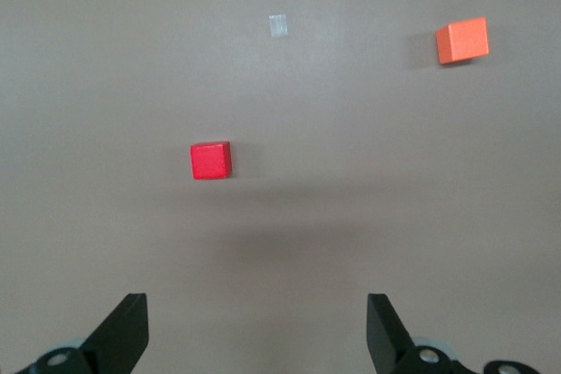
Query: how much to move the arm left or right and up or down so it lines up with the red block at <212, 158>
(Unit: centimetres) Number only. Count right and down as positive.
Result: [-8.7, -3.6]
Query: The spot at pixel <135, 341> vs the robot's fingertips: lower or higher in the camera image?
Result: lower
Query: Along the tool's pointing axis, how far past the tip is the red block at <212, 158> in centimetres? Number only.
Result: 35.8
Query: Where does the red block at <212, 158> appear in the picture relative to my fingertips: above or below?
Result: above
